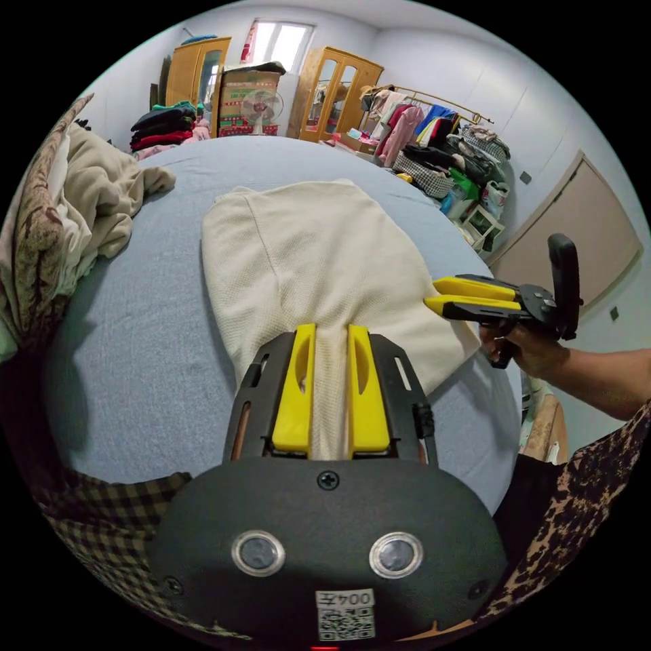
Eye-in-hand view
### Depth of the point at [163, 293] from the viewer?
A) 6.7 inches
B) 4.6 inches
A

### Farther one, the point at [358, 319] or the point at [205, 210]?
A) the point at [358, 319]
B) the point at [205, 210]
B

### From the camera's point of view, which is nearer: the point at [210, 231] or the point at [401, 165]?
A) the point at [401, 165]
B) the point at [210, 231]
B

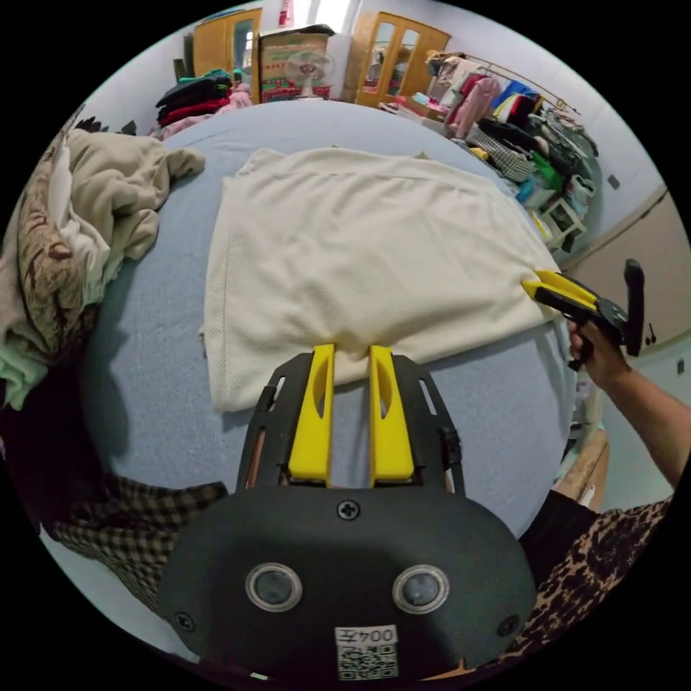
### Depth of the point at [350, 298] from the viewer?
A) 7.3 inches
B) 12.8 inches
A

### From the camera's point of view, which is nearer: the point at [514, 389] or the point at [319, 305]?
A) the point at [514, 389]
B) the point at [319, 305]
B

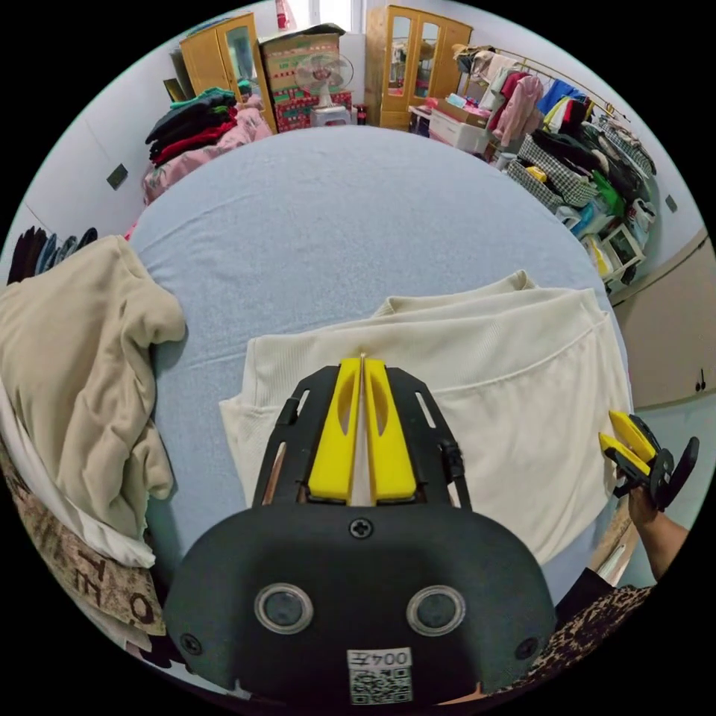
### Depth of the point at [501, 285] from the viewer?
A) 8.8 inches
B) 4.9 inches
A

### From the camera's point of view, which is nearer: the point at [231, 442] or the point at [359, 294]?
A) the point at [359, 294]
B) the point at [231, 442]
B

